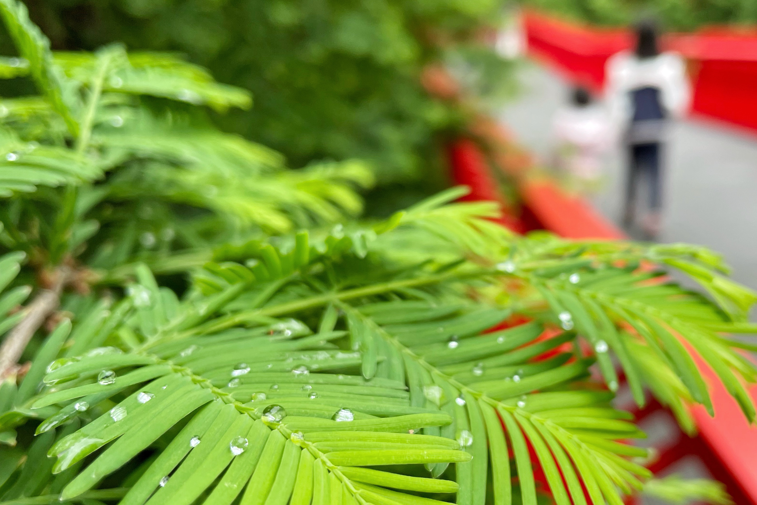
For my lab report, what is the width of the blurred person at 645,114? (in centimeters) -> 54.5 centimeters
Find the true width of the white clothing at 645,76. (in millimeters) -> 622 millimeters
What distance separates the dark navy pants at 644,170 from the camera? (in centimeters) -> 444.3 centimeters
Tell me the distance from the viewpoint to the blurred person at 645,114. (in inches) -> 171.6 inches
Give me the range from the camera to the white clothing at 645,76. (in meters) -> 4.336 meters
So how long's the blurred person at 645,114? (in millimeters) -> 1579 millimeters
